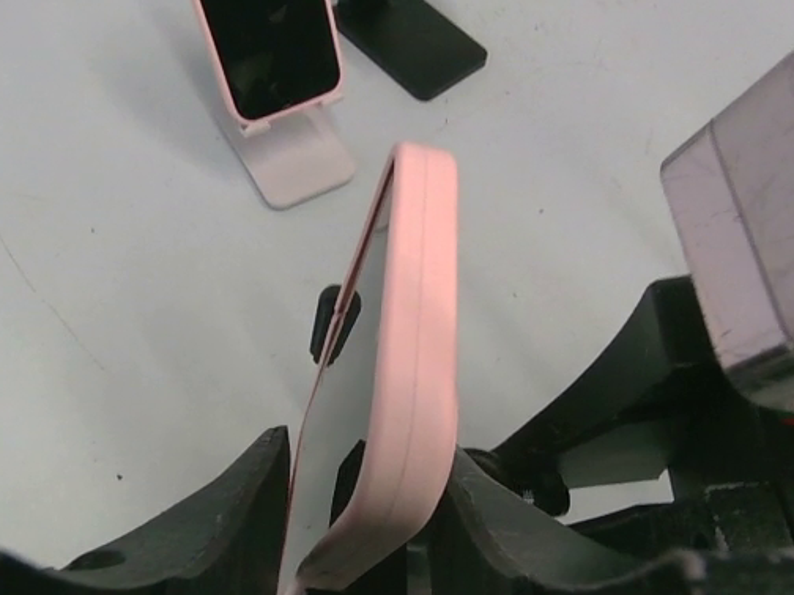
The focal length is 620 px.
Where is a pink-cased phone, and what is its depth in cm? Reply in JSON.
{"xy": [385, 389], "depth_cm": 9.3}
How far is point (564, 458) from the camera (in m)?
0.166
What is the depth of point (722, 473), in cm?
13.9
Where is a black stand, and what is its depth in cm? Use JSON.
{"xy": [385, 19], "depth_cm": 47.2}
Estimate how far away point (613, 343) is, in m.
0.152
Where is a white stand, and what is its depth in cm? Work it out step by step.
Pixel: (295, 156)
Edge pixels: (246, 166), (330, 122)
Size in the image = √((330 − 246)² + (166 − 122)²) = 95 px
True size ≈ 6.7 cm
Depth = focal length × true size ÷ size in the image = 620 × 6.7 ÷ 95 = 43.7 cm
